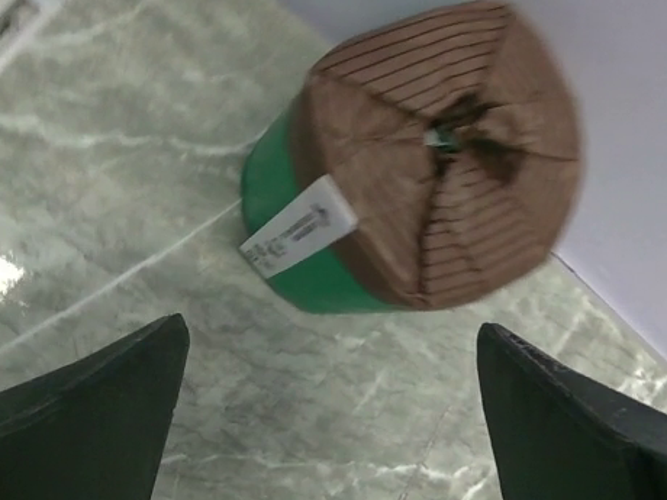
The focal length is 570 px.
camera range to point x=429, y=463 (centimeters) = 31.8
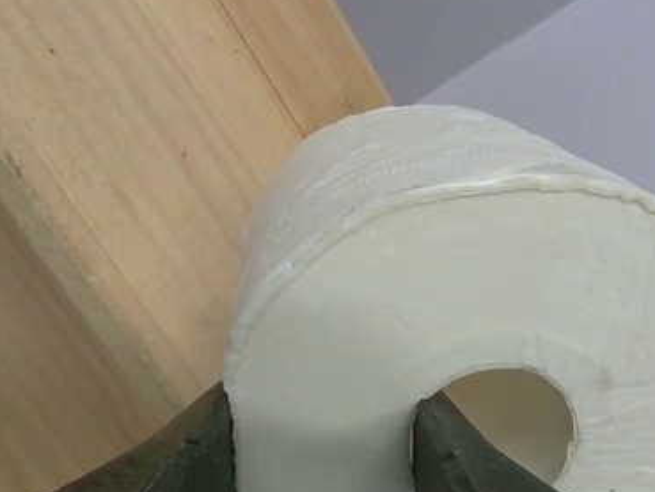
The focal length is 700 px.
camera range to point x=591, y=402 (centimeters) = 13.4
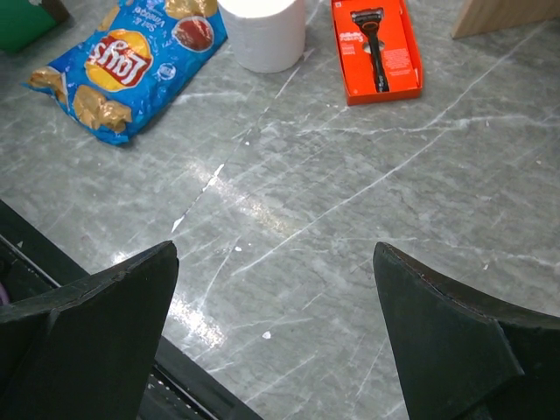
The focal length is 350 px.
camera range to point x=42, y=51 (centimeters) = 53.7
